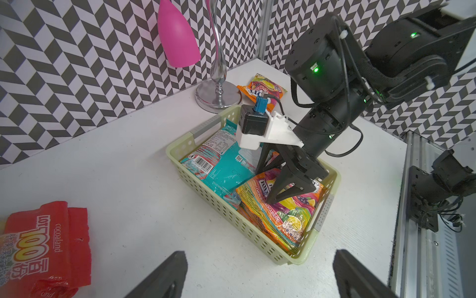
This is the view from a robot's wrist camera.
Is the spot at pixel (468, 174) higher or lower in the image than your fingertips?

higher

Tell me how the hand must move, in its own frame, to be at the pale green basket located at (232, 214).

left 3.1 cm / down 12.5 cm / forward 15.5 cm

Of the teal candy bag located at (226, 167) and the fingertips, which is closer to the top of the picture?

the teal candy bag located at (226, 167)

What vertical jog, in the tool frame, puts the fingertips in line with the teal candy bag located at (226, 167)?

down 7.9 cm

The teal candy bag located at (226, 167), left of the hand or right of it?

left

